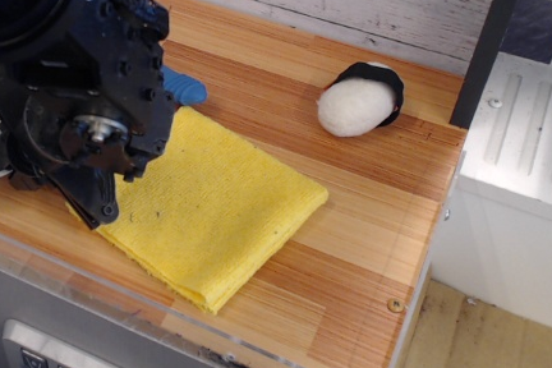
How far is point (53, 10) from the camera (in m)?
0.199
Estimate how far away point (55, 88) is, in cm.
24.4
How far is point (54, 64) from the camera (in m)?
0.240
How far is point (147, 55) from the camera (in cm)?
26.5
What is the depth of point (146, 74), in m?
0.265
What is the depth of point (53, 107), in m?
0.262
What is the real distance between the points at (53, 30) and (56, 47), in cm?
2.6
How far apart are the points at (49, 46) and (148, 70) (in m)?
0.050
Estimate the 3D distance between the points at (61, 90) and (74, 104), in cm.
1.1
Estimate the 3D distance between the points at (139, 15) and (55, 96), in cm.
3.8
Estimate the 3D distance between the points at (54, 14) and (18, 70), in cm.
5.4
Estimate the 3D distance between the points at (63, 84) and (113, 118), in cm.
2.5
